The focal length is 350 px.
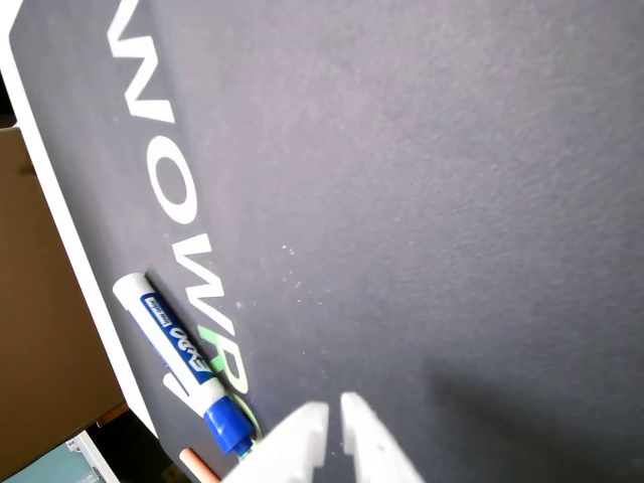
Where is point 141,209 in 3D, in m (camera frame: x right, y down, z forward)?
(-0.096, -0.020, 0.188)

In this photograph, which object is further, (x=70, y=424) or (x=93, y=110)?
(x=70, y=424)

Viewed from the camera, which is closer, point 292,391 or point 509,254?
point 509,254

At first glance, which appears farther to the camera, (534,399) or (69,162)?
(69,162)

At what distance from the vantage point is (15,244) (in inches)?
16.23

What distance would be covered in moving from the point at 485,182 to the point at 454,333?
3.7cm

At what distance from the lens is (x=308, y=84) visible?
0.09 m

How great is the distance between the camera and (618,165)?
0.177 ft

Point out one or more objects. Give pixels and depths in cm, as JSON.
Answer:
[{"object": "blue marker", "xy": [181, 364], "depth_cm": 19.1}]

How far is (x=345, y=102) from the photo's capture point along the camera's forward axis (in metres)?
0.08

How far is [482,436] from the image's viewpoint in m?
0.09

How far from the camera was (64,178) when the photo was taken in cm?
26.5

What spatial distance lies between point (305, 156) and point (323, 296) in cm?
4.4

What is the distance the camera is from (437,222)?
0.08 metres

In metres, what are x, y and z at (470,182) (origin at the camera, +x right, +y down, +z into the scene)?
(0.030, -0.013, 0.070)

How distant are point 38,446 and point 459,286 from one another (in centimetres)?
59.9

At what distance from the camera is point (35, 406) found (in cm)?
44.1

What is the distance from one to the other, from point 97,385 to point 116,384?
0.03m
